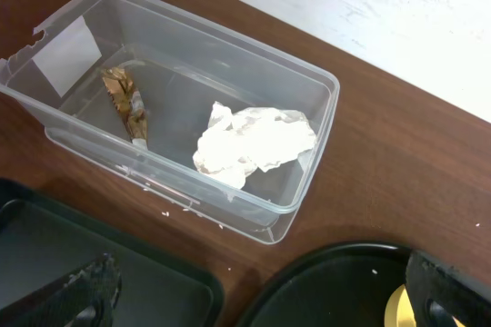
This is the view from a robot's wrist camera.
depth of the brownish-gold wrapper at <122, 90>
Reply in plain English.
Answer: Relative to the camera, the brownish-gold wrapper at <122, 90> sits at a depth of 38.6 centimeters.
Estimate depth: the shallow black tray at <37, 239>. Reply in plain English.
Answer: The z-distance from the camera to the shallow black tray at <37, 239> is 30.9 centimeters.
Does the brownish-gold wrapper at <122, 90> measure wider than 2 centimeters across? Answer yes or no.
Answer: Yes
